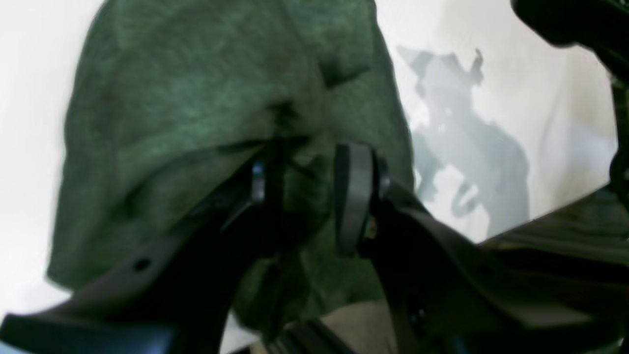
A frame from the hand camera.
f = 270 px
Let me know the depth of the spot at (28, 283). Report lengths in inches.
Around 4 inches.

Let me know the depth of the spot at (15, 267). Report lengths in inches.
Around 4 inches.

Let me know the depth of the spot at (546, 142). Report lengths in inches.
Around 12 inches.

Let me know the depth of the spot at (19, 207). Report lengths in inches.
Around 4 inches.

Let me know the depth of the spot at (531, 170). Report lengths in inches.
Around 11 inches.

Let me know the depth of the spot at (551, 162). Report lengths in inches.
Around 12 inches.

